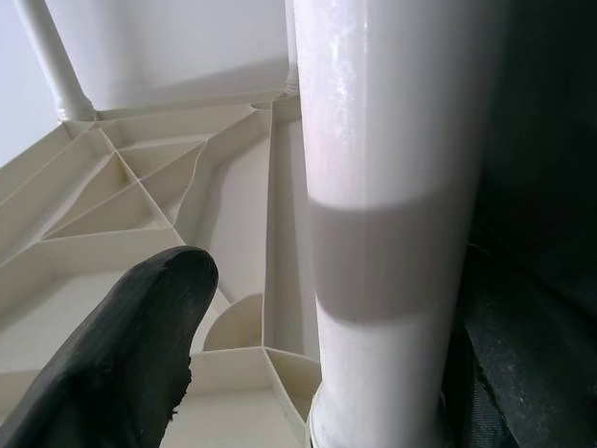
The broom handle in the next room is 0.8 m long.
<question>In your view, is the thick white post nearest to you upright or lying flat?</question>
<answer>Upright</answer>
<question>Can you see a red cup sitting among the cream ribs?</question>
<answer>No, there isn't one.</answer>
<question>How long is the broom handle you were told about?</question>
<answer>0.8 m</answer>
<question>What's the z-distance of the leg located at [391, 184] from the camera? Answer in a sentence.</question>
<answer>Seen from the camera, the leg located at [391, 184] lies at a depth of 2.4 in.</answer>
<question>Check whether the distance from the camera to point [433, 341] is below 5 in. (Y/N)</question>
<answer>Y</answer>
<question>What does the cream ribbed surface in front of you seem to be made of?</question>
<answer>Moulded plastic</answer>
<question>how far the leg located at [391, 184] from point [133, 287]
Answer in a sentence.</question>
<answer>The direct distance between the leg located at [391, 184] and point [133, 287] works out to 1.9 in.</answer>
